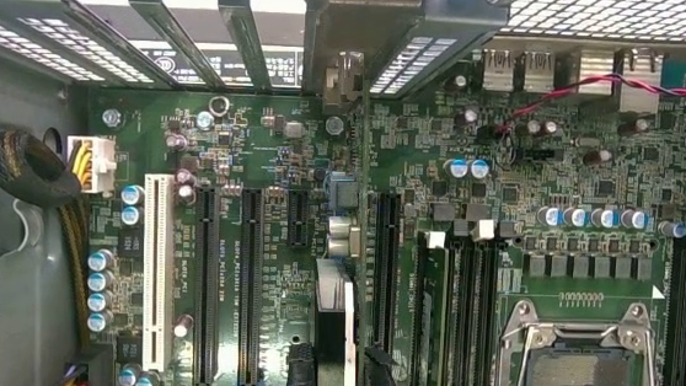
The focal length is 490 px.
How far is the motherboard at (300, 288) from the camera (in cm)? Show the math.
Real span ≈ 27.0 cm
Endpoints: (93, 291), (670, 285)
Span in the image = √((670 - 93)² + (291 - 285)²) = 577 px
Depth = focal length × real span / span in the image = 490 × 27.0 / 577 = 22.9 cm
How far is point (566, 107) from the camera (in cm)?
22.1
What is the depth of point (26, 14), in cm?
11.9
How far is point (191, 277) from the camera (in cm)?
22.0
